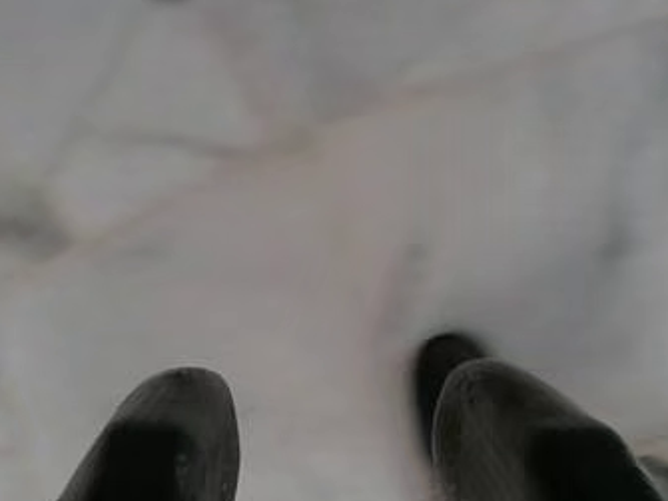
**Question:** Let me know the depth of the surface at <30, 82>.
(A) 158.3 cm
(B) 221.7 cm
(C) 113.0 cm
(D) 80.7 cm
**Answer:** D

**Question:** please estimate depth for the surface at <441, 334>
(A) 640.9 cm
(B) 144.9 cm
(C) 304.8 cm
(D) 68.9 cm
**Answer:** D

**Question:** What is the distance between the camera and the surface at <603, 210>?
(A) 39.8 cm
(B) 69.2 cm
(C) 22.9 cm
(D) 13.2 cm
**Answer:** B

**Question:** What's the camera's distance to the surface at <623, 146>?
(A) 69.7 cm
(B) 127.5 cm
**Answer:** A

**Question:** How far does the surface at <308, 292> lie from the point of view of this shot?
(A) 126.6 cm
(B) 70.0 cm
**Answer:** B

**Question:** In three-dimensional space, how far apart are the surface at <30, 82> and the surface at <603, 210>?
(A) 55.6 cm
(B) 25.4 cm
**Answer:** A

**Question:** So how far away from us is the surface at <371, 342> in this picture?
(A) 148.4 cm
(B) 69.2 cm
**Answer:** B

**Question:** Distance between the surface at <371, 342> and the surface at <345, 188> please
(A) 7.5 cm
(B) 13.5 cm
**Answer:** B

